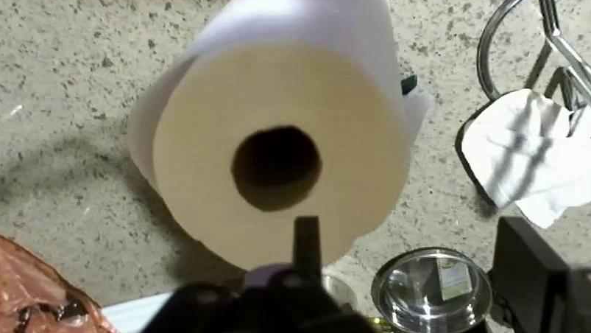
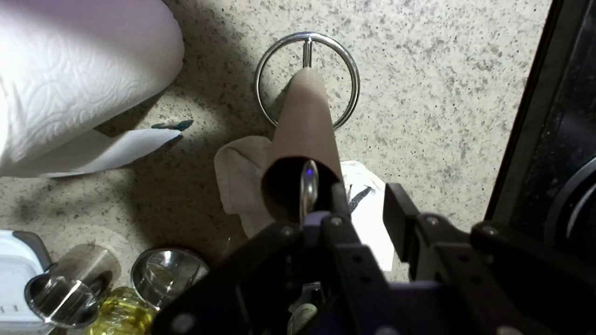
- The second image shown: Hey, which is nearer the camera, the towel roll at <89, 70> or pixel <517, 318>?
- Pixel <517, 318>.
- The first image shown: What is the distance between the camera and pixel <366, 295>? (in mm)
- Approximately 656 mm.
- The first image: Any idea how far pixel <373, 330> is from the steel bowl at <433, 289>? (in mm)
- Approximately 569 mm.
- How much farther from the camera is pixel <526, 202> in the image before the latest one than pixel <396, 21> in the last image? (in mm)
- 145 mm.
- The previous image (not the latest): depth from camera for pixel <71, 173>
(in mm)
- Approximately 617 mm.
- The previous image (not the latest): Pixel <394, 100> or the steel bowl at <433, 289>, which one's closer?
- Pixel <394, 100>.
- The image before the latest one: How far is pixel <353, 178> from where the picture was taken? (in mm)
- Approximately 246 mm.
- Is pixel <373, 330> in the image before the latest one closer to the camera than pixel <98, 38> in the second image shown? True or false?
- True.
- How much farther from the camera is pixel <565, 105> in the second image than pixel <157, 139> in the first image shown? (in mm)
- 151 mm.
